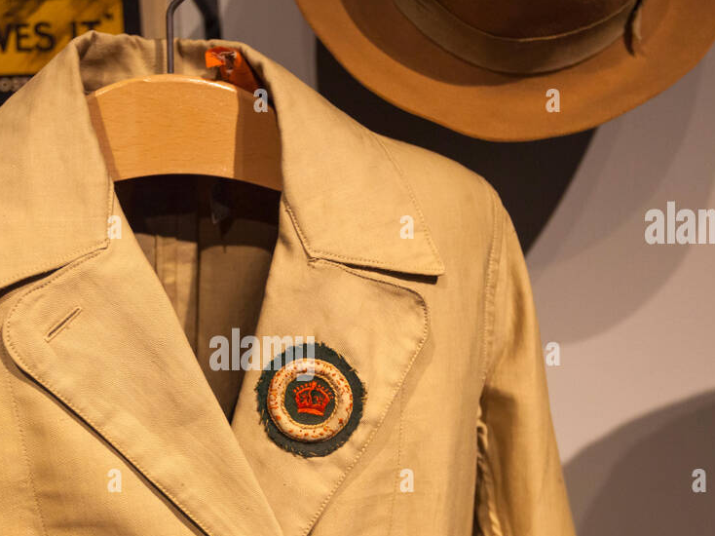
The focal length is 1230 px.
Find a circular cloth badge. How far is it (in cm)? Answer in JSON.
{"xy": [309, 401], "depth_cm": 76.3}
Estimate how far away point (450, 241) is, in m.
0.80
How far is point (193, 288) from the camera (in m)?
0.90
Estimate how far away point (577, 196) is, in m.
1.01
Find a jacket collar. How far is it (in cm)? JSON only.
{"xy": [79, 183], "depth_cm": 75.5}
